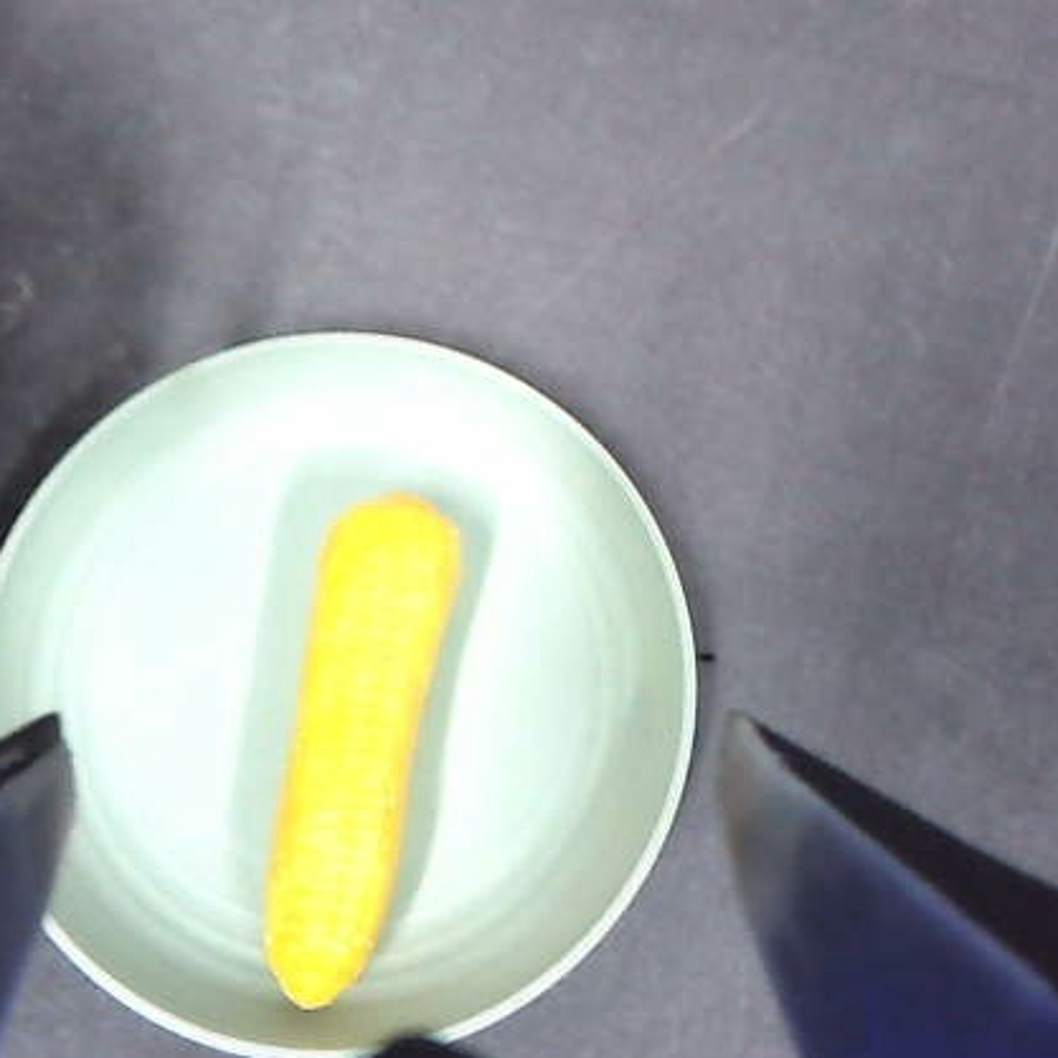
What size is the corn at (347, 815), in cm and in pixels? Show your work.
Actual size ≈ 13.6 cm
Opposite edges: (316, 1005), (402, 492)
Size in the image = √((402 - 316)² + (1005 - 492)²) = 520 px
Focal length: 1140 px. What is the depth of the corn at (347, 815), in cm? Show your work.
Distance from the camera = focal length · actual size / size in the image = 1140 · 13.6 / 520 = 29.8 cm
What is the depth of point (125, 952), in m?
0.308
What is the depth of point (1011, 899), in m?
0.090
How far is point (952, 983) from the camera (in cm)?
8.8
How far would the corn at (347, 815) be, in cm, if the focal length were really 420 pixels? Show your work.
Distance from the camera = focal length · actual size / size in the image = 420 · 13.6 / 520 = 11.0 cm
